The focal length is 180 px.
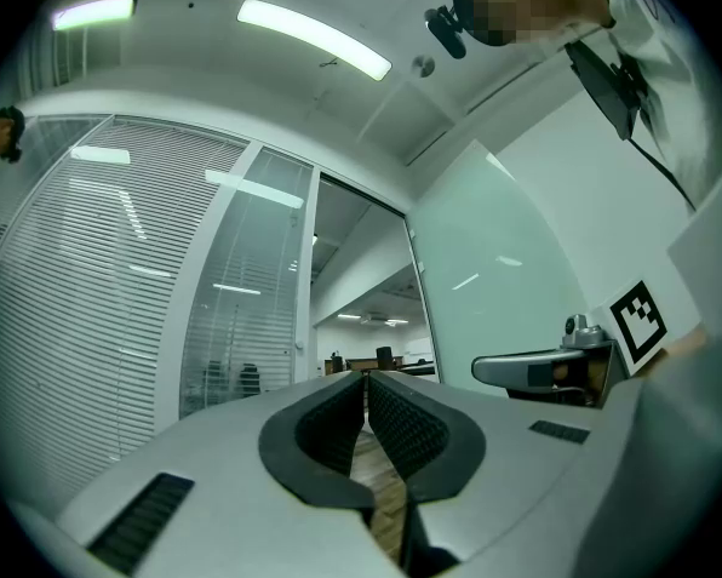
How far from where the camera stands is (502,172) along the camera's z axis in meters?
0.86

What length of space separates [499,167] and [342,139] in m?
1.49

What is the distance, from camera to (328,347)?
4.48 meters

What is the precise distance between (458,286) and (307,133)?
171.4 centimetres

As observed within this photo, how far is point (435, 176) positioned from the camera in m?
1.98

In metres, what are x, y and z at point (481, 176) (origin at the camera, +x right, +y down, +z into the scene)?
(0.811, -0.757, 0.975)

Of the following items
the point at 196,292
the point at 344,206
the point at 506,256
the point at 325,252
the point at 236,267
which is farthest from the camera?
the point at 325,252

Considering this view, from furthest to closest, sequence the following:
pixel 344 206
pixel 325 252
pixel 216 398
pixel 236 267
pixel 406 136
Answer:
pixel 325 252
pixel 344 206
pixel 406 136
pixel 236 267
pixel 216 398

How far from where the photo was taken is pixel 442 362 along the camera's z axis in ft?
3.62

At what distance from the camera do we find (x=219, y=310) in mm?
553

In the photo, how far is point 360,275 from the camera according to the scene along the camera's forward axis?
3.03m

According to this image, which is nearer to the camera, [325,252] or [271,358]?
[271,358]

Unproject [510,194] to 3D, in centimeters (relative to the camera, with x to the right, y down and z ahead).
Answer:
(88.5, -55.6, 82.3)

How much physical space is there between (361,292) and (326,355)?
7.599 ft

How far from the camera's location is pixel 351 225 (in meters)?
3.46

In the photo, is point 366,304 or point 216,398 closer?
point 216,398

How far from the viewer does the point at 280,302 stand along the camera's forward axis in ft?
2.29

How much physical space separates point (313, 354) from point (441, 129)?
4.99m

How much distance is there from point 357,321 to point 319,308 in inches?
57.60

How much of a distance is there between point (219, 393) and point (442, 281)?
51.80 inches

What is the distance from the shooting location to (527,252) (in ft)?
2.46

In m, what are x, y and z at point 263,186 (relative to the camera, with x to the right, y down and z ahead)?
(-0.522, -0.548, 0.831)

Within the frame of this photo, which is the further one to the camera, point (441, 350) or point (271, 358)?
point (441, 350)
